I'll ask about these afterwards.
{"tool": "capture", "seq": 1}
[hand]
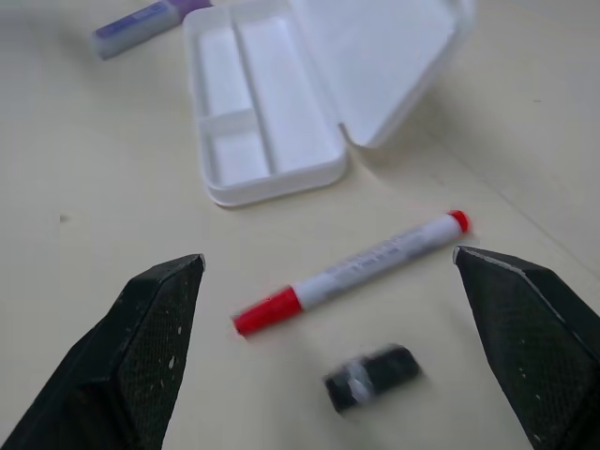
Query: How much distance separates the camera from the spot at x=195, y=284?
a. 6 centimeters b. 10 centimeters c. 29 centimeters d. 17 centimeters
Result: b. 10 centimeters
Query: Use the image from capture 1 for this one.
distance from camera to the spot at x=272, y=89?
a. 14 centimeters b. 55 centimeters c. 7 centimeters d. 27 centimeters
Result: d. 27 centimeters
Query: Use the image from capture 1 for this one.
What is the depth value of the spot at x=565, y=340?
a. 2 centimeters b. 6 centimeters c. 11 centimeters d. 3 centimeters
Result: b. 6 centimeters
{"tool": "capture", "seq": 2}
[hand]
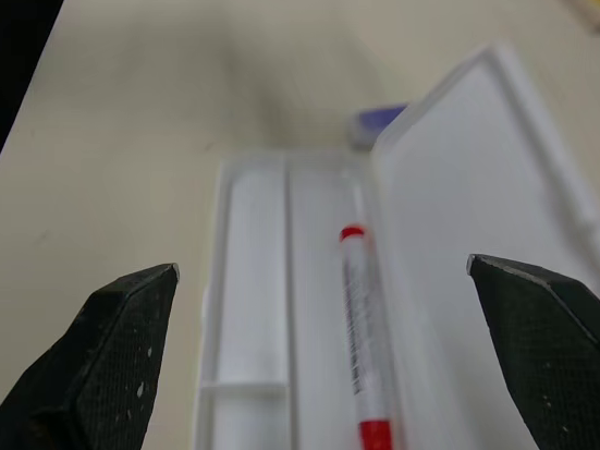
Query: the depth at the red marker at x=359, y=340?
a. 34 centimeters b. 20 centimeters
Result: b. 20 centimeters
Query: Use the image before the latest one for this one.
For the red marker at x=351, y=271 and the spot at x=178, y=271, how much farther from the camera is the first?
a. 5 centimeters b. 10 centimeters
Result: b. 10 centimeters
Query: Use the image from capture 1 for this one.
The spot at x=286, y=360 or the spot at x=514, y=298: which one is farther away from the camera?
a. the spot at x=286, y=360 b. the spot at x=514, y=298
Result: a. the spot at x=286, y=360
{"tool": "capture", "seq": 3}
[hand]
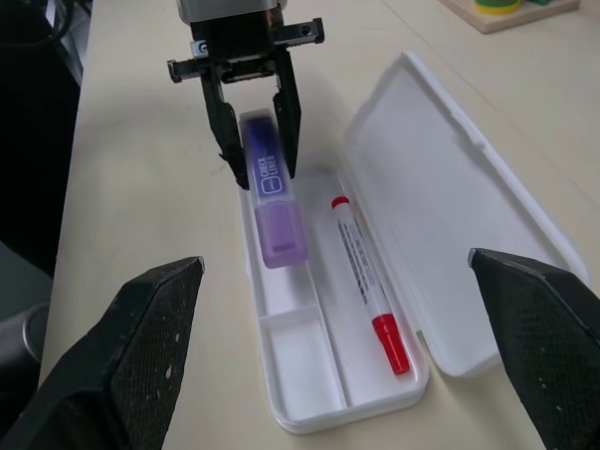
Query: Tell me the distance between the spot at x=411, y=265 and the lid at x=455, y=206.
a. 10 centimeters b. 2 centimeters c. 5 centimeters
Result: c. 5 centimeters
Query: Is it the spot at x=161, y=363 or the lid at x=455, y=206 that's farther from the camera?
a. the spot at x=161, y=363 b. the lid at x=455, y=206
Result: b. the lid at x=455, y=206
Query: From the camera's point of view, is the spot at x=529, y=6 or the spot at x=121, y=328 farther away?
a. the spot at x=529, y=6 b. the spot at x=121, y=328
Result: a. the spot at x=529, y=6
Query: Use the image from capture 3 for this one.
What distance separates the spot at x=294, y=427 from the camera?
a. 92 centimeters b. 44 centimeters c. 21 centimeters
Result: c. 21 centimeters
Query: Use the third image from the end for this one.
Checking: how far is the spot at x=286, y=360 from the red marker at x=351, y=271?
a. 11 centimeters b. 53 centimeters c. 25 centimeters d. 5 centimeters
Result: d. 5 centimeters
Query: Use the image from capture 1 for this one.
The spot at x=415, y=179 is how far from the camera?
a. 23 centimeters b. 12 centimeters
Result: a. 23 centimeters
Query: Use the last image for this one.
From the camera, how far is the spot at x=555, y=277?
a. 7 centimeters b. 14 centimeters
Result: a. 7 centimeters
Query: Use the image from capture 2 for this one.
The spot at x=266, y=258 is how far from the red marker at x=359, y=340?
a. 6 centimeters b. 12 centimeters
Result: a. 6 centimeters
